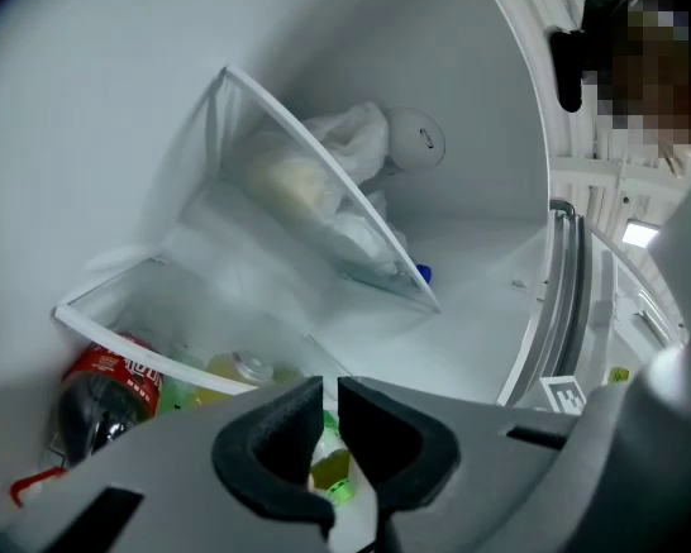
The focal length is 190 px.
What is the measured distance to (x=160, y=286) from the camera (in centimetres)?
27.0

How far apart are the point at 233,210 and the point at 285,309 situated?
253 mm

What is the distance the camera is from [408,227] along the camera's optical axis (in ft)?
1.563

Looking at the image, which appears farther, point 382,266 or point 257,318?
point 257,318

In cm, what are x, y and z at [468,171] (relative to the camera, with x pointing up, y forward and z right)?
(18.2, 28.0, 21.2)

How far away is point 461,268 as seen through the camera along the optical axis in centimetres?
33.4

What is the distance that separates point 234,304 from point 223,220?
0.177 meters

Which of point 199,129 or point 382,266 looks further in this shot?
point 382,266

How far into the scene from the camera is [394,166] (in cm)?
35.4

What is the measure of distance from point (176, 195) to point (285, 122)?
0.197 meters

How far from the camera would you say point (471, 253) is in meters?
0.334

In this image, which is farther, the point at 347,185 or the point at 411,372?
the point at 411,372

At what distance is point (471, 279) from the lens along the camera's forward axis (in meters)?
0.312

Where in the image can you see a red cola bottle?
(100, 390)

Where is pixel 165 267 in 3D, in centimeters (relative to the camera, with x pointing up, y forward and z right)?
(2.2, 27.6, -33.7)

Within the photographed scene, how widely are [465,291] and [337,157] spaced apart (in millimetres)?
305

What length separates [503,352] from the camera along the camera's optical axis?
227 mm

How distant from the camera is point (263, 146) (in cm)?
28.0
